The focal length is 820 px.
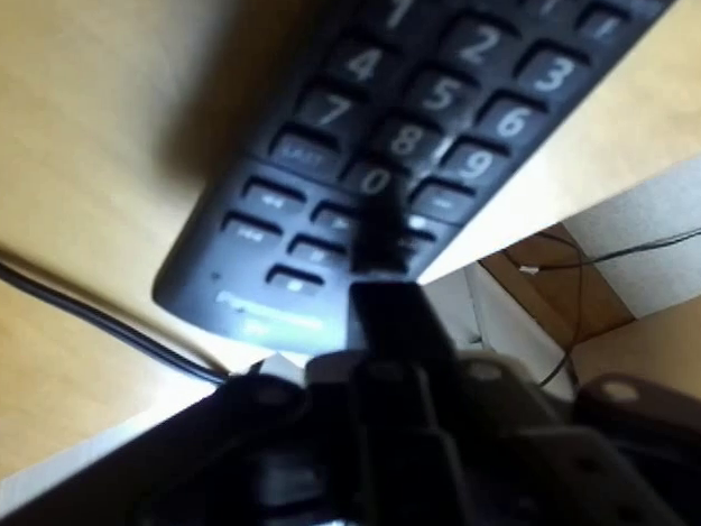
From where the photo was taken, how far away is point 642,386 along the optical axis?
128 mm

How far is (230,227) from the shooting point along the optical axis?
0.513ft

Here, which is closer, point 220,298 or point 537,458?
point 537,458

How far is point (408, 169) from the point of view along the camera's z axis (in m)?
0.151

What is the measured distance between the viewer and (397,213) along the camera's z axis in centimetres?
15.8

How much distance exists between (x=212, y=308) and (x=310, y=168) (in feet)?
0.150

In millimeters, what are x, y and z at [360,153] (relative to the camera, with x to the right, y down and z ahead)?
(1, -19, 147)

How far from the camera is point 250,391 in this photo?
11.8cm

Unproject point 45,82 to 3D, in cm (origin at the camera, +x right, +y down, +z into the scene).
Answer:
(-6.0, -3.6, 15.4)

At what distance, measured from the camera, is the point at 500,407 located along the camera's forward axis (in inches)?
4.78

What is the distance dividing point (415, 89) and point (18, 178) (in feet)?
0.300

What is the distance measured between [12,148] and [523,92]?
10.2 centimetres

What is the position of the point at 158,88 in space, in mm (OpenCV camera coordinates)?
(-38, -35, 158)

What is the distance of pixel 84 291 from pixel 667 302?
1455mm

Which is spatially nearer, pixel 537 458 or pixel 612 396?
pixel 537 458

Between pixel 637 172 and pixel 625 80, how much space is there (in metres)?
0.027

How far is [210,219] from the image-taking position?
15.8 centimetres

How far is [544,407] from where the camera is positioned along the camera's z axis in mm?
123

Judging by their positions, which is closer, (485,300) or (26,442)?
(26,442)

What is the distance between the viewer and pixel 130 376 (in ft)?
0.764

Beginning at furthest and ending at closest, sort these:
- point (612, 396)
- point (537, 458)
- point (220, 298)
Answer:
point (220, 298) → point (612, 396) → point (537, 458)

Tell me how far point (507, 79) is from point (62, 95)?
85 millimetres

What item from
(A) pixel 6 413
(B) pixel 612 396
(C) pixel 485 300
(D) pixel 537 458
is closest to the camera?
(D) pixel 537 458
